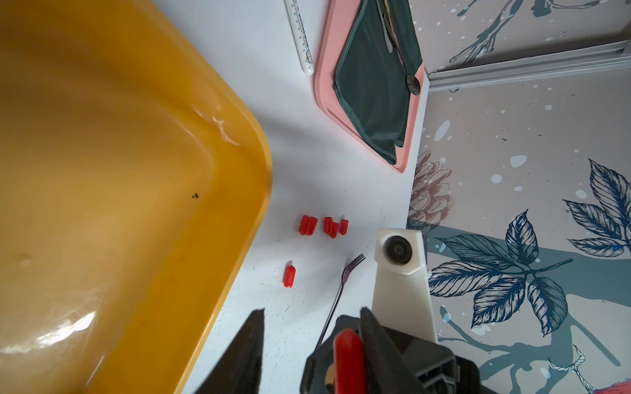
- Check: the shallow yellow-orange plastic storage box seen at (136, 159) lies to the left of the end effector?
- yes
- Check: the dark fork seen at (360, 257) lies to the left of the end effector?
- no
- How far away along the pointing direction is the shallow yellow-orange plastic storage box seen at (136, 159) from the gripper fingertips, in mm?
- 79 mm
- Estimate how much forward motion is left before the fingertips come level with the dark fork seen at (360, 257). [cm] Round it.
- 27 cm
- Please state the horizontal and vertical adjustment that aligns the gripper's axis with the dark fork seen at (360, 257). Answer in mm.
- right by 94 mm / down by 210 mm
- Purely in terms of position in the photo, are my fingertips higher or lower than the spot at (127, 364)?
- higher
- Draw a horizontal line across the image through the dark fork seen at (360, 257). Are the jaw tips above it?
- no
